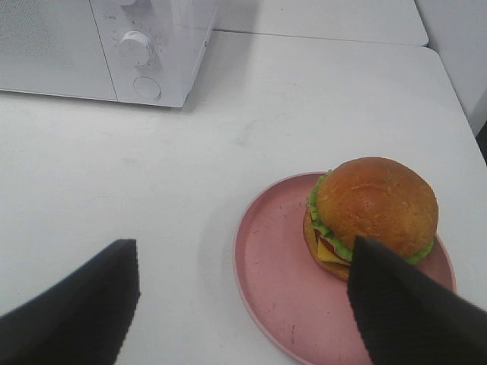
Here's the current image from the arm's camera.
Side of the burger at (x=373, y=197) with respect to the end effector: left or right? right
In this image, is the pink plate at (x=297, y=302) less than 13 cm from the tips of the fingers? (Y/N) N
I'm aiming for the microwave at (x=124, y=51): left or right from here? left
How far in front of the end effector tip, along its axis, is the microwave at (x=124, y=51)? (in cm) 37.3 cm
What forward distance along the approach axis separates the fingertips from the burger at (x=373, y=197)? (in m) 0.186 m
